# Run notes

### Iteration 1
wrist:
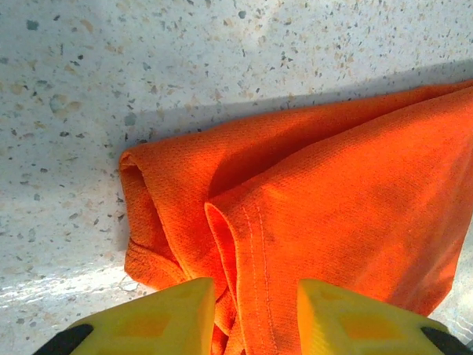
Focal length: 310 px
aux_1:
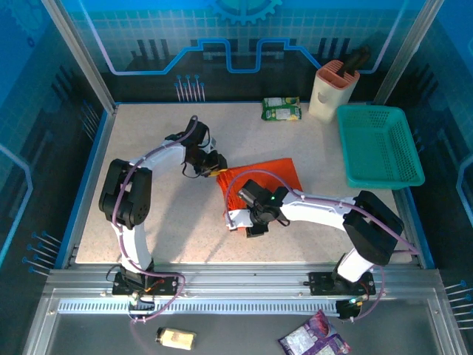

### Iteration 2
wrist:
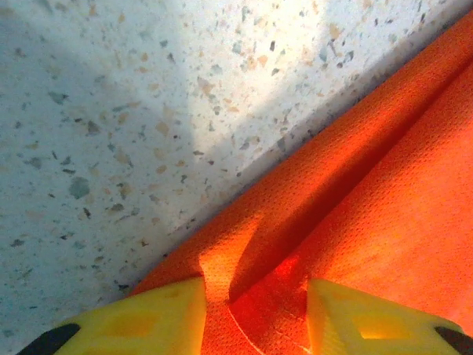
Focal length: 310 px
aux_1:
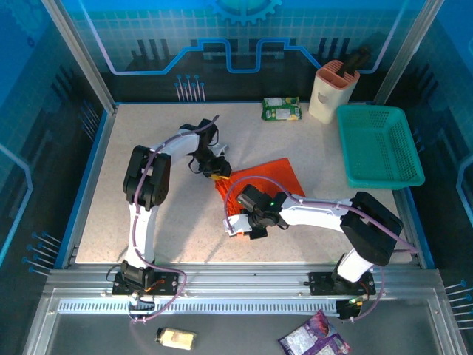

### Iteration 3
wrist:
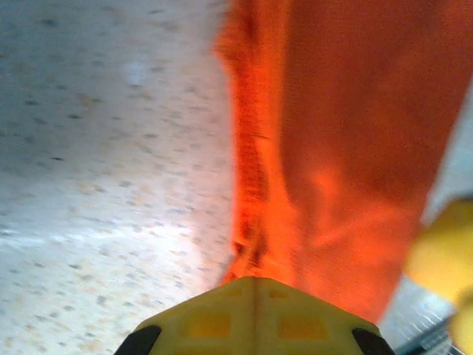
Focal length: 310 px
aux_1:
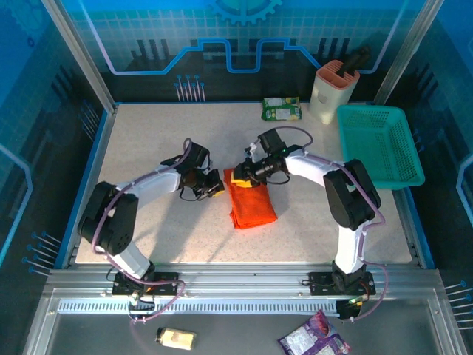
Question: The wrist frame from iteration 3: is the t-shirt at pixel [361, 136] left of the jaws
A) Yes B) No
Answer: B

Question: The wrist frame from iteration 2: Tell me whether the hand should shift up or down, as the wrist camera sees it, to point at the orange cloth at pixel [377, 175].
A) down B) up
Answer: B

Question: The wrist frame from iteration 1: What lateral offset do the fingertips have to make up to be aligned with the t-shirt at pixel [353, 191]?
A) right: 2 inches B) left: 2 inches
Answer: A

